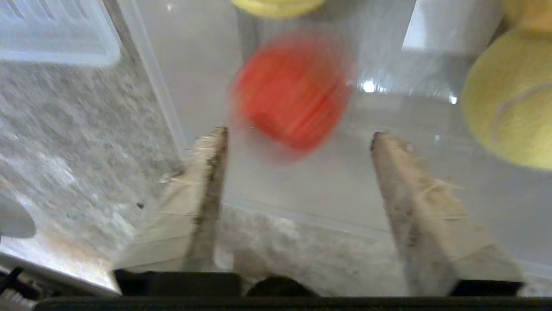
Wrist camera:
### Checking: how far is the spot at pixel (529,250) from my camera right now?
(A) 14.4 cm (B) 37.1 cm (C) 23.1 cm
(C)

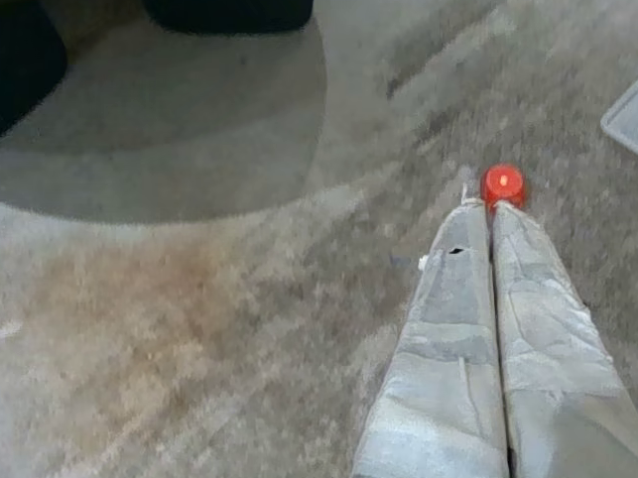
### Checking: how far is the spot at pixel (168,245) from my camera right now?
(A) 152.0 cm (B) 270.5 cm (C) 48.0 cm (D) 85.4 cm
(D)

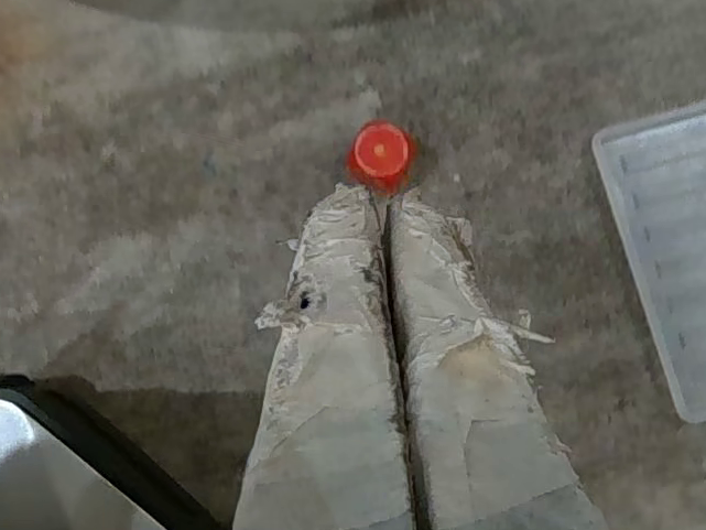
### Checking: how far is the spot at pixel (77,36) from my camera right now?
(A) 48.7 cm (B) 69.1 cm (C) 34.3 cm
(B)

